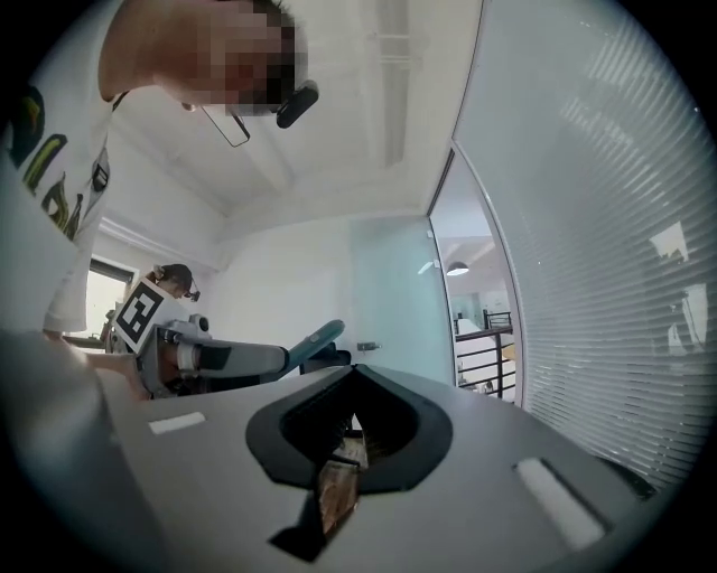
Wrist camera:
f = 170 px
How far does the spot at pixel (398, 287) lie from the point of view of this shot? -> 1.6 metres
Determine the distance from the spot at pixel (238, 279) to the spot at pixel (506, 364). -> 3.5 metres
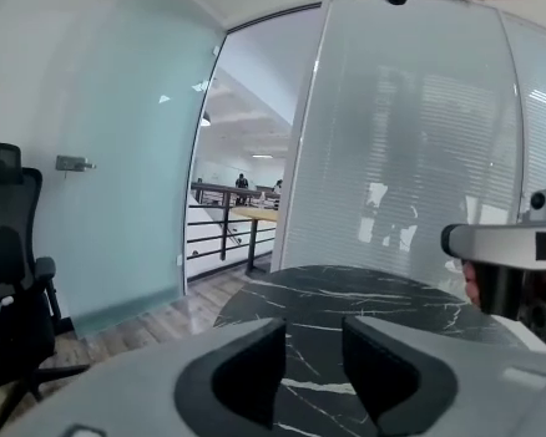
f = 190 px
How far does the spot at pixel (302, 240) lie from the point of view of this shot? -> 0.9 metres
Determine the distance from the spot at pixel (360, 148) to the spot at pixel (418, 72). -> 0.5 metres
